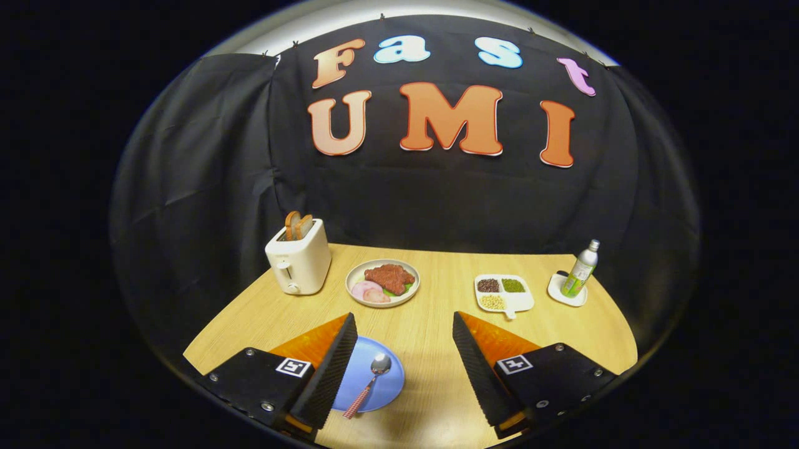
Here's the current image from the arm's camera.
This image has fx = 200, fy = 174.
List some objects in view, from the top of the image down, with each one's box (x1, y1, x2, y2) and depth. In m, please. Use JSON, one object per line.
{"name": "orange letter", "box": [400, 82, 502, 156], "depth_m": 0.546}
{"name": "orange letter", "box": [308, 90, 371, 156], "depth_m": 0.721}
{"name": "orange letter", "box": [539, 100, 575, 168], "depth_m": 0.536}
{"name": "bread slice", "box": [285, 211, 301, 241], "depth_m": 0.492}
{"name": "bread slice", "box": [293, 215, 313, 240], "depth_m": 0.478}
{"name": "white toaster", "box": [265, 219, 331, 294], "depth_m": 0.445}
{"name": "white divided dish", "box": [345, 259, 420, 308], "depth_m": 0.578}
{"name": "cooked meat", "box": [365, 264, 415, 296], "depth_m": 0.540}
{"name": "white divided dish", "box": [547, 273, 588, 307], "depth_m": 0.482}
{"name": "white divided dish", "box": [474, 274, 534, 319], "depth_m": 0.428}
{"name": "silver spoon", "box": [343, 353, 391, 419], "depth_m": 0.290}

